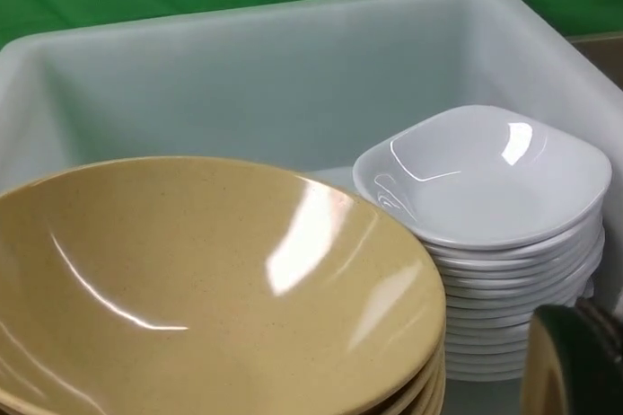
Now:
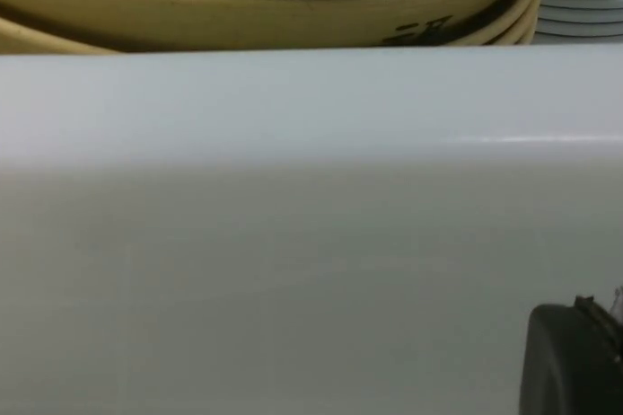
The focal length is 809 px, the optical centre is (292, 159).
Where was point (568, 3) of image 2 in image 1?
[469, 333]
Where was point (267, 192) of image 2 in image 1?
out of view
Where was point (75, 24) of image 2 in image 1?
out of view
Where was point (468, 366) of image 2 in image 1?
out of view
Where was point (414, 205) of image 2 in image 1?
out of view
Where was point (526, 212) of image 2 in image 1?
out of view
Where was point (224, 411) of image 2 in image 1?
out of view
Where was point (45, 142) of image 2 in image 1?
out of view
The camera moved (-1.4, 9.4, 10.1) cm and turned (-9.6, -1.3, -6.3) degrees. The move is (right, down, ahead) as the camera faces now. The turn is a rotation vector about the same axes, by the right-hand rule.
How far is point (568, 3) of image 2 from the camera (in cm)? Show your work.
In image 1: (469, 333)
Lens distortion: small
Corrected for the turn = (469, 333) rotated by (9.6, 1.3, 6.3) degrees = (471, 215)
Shift in y = 215 - 3 = 212 px
Pixels from centre = 215 - 159 = 56 px
Depth = (focal length * move down - pixels from centre * move ahead) / shift = (809 * 9.4 - 56 * 10.1) / 212 = (7604.6 - 565.6) / 212 = 7039 / 212 = 33.2 cm
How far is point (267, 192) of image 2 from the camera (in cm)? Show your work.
In image 1: out of view, so can't triangulate
Depth ~ 13.9 cm
